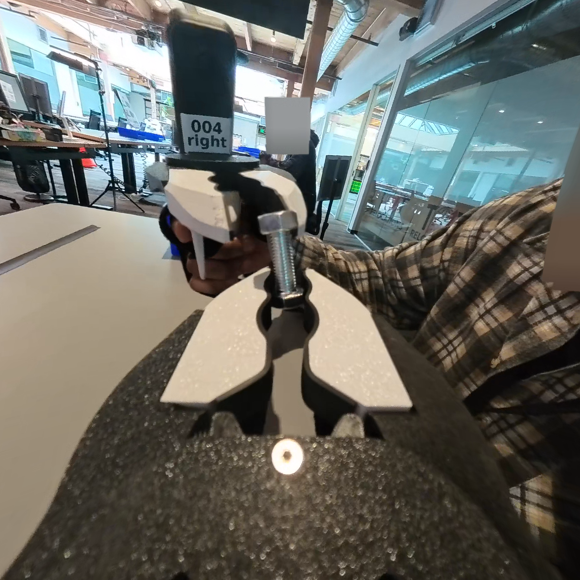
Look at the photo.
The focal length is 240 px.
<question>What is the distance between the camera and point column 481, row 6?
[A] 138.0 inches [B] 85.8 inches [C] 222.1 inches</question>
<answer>[B] 85.8 inches</answer>
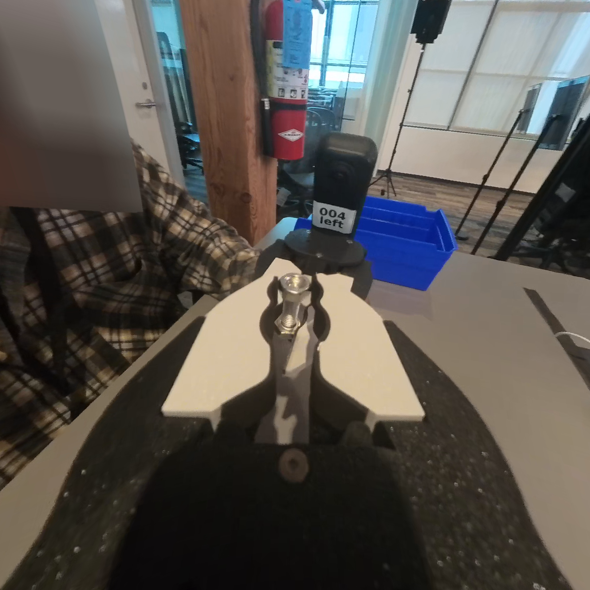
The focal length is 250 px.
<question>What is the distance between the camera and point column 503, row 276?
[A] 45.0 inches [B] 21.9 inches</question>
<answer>[B] 21.9 inches</answer>
